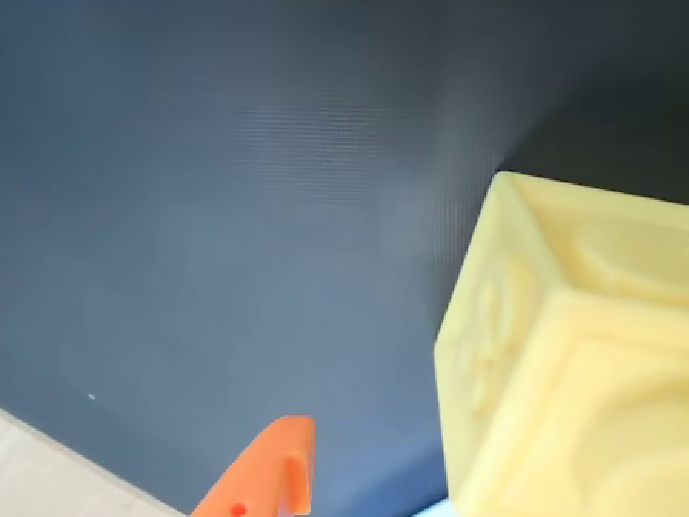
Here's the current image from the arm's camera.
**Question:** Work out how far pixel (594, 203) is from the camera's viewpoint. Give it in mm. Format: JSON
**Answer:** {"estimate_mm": 124}

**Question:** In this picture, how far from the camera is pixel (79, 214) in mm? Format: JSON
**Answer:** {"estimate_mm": 159}

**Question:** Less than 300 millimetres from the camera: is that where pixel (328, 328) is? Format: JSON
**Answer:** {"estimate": true}

